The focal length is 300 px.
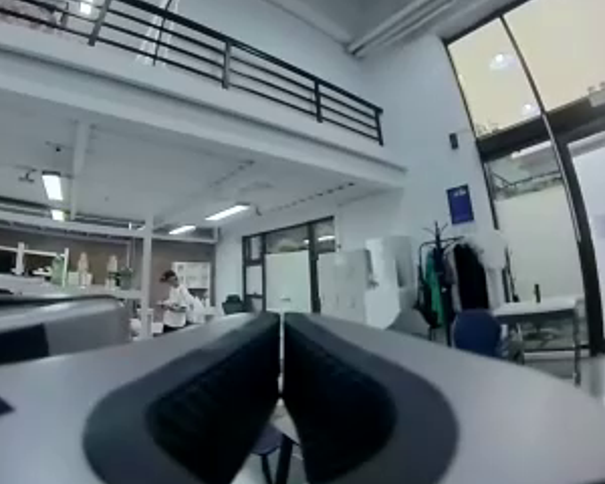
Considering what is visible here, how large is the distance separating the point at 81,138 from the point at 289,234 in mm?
4473

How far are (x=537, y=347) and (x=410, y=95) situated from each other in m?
3.534

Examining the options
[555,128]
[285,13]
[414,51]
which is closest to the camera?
[555,128]

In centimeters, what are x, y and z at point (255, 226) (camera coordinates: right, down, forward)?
(-106.8, -32.1, 686.6)

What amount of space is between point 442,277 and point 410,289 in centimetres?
60.0

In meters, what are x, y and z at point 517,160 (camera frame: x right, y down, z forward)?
(2.634, -0.857, 3.207)

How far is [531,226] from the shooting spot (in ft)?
10.344

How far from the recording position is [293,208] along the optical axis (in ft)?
19.776

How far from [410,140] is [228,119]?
275.3 centimetres

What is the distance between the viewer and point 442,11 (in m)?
3.183

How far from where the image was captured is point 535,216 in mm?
3115

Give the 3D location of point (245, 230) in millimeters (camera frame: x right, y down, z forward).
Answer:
(-1319, -230, 6988)

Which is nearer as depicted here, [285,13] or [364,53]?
[285,13]

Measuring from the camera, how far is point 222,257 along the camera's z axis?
24.135 ft

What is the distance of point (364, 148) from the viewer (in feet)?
11.304

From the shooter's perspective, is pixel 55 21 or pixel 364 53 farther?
pixel 364 53

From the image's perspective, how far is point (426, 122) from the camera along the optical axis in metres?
3.820

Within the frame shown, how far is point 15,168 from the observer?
116.90 inches

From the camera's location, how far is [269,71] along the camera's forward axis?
2814mm

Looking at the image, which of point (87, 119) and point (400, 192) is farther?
point (400, 192)

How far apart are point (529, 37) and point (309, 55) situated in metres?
2.997

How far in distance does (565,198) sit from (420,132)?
6.641ft

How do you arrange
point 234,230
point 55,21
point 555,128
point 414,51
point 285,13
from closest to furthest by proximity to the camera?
point 55,21
point 555,128
point 285,13
point 414,51
point 234,230
